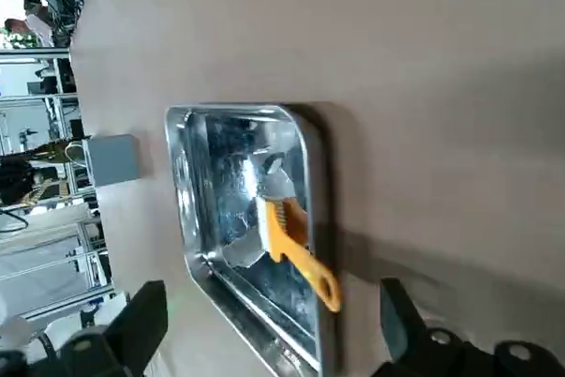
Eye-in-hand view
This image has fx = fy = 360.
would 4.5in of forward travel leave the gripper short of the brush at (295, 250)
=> nope
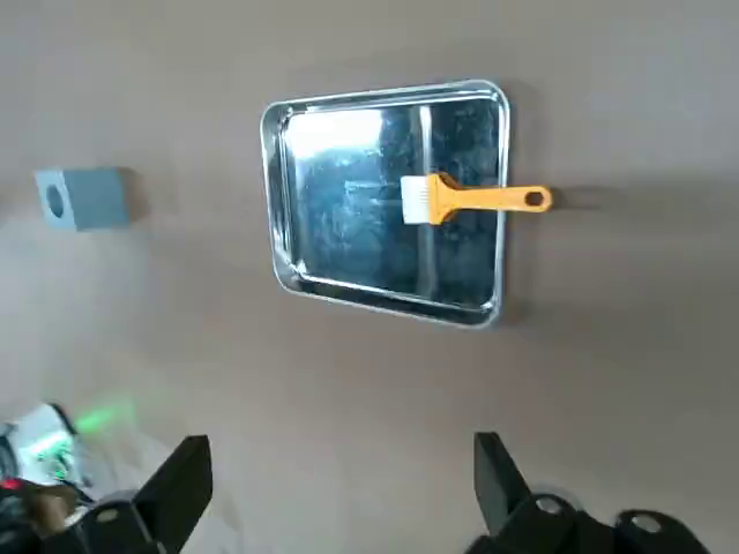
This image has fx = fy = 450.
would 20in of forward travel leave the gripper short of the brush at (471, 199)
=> nope
